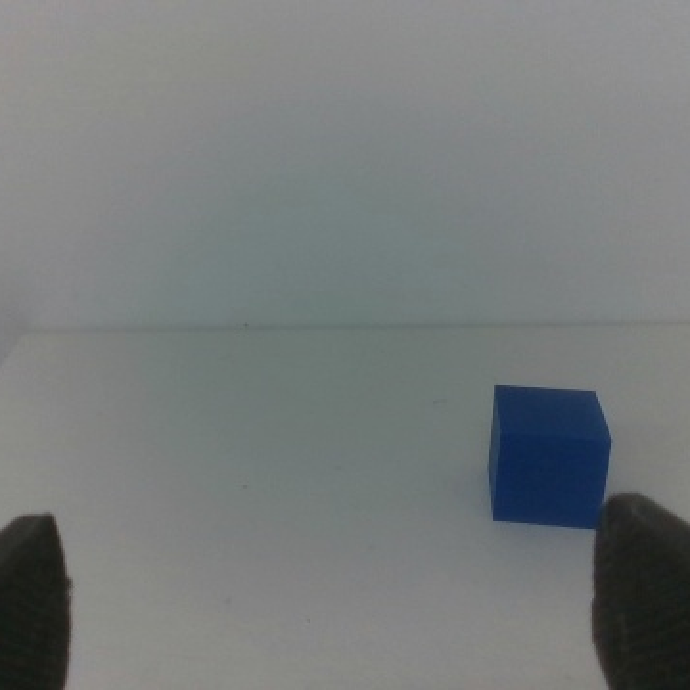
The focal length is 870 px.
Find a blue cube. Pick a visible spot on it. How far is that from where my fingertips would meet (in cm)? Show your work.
Where the fingertips would meet: pixel (338, 571), depth ~ 11.9 cm
Blue cube: pixel (551, 441), depth ~ 40.6 cm
Forward = object depth - fingertip depth = 40.6 - 11.9 = 28.7 cm
Right of the fingertips ~ 10.9 cm
Down from the fingertips ~ 1.4 cm
Distance = sqrt(forward**2 + right**2 + down**2) = sqrt(28.7**2 + 10.9**2 + 1.4**2) = 30.7 cm
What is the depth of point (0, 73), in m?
0.573
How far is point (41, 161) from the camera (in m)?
0.597
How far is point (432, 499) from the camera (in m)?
0.452
